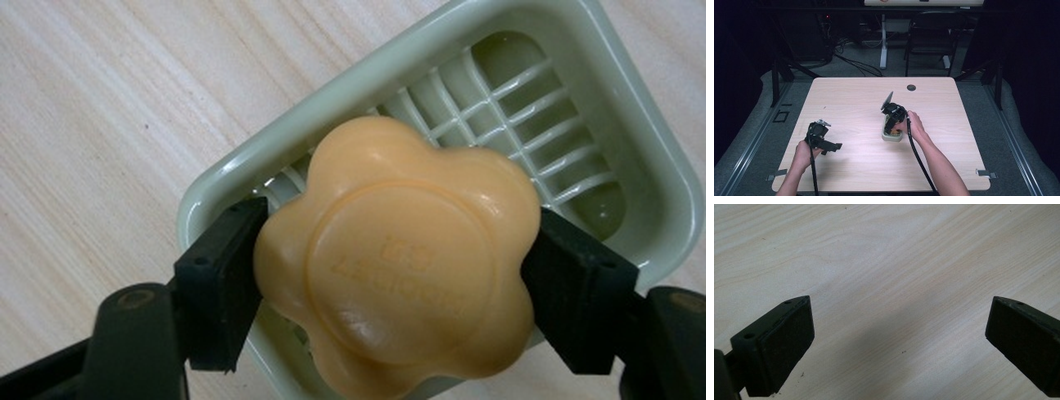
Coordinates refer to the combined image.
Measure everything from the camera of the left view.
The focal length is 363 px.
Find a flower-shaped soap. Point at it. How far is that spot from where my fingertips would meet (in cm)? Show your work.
Where the fingertips would meet: at (380, 220), depth ~ 11.2 cm
Flower-shaped soap: at (397, 257), depth ~ 7.0 cm
Forward = object depth - fingertip depth = 7.0 - 11.2 = -4.2 cm
Right of the fingertips ~ 0.0 cm
Down from the fingertips ~ 0.5 cm
Total distance = sqrt(forward**2 + right**2 + down**2) = sqrt((-4.2)**2 + 0.0**2 + 0.5**2) = 4.2 cm
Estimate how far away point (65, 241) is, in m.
0.140
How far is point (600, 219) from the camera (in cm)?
11.2
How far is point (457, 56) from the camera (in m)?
0.104
